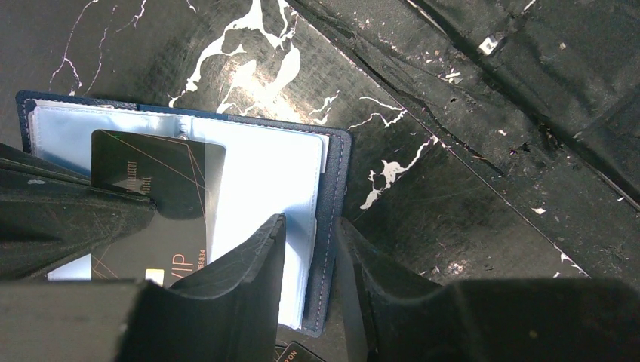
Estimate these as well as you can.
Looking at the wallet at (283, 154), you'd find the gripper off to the right in this shot.
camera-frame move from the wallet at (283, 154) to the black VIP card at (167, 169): 6 cm left, 1 cm down and 1 cm forward
